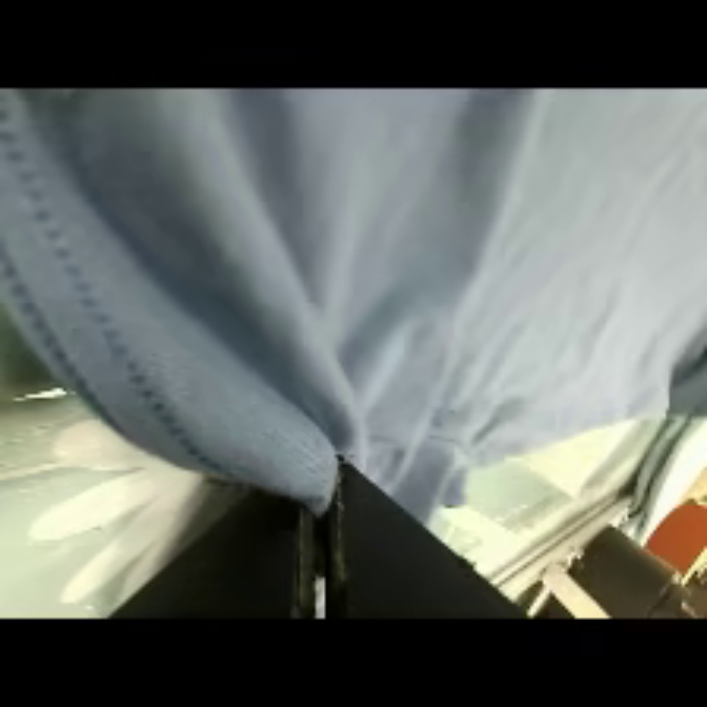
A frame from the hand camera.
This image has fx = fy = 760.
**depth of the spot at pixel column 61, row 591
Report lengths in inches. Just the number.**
6.9

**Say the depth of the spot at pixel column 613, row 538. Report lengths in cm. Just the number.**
69.3

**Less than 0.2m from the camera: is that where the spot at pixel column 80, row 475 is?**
yes

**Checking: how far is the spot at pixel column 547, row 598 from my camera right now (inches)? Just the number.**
25.5

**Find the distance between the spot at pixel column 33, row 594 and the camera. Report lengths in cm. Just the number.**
16.9

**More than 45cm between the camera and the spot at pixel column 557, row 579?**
yes

